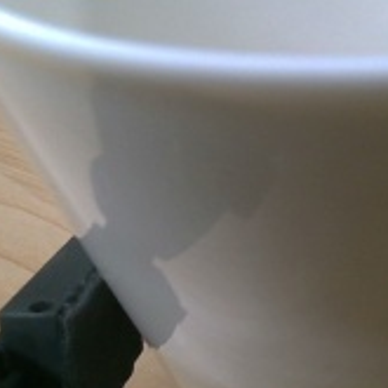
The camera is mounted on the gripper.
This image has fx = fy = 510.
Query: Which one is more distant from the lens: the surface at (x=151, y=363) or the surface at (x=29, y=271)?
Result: surface at (x=29, y=271)
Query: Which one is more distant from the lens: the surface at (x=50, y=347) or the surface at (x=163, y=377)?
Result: surface at (x=163, y=377)
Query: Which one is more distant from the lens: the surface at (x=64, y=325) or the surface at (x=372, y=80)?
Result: surface at (x=64, y=325)
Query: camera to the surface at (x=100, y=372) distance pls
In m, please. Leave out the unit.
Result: 0.075
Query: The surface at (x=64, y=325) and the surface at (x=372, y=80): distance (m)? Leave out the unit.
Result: 0.052
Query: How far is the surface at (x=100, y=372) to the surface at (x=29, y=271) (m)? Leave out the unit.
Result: 0.083
